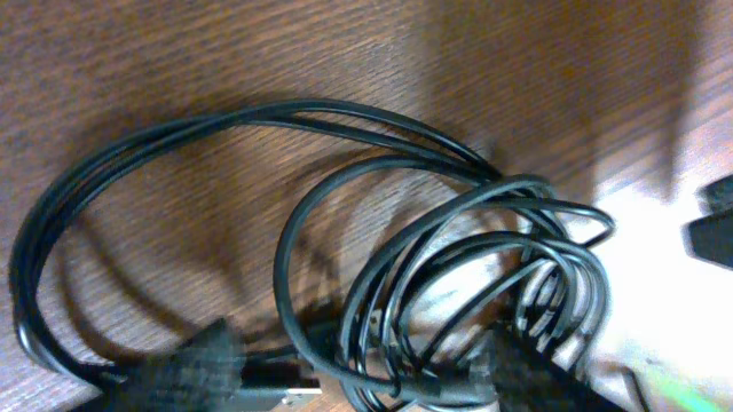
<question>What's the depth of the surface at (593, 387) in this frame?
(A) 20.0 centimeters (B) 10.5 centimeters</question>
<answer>(A)</answer>
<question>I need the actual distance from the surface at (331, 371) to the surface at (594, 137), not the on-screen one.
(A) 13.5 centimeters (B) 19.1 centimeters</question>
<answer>(A)</answer>
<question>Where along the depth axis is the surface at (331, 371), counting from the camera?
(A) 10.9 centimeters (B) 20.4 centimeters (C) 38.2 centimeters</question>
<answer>(A)</answer>
